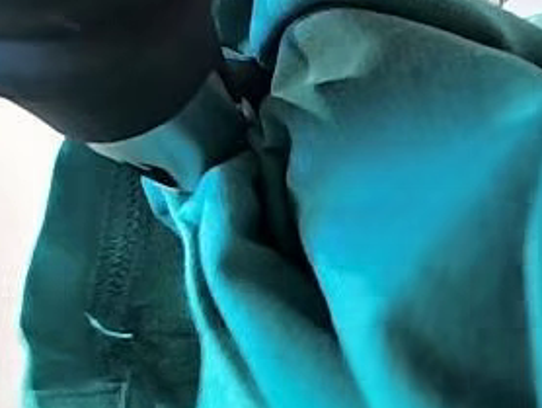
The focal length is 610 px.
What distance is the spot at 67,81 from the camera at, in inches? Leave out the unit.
3.1
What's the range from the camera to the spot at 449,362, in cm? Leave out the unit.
8.2
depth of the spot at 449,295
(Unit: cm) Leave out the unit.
8.3
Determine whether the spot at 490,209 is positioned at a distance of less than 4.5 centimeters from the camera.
No
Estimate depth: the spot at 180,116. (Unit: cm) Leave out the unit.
9.5
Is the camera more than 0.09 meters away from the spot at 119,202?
Yes
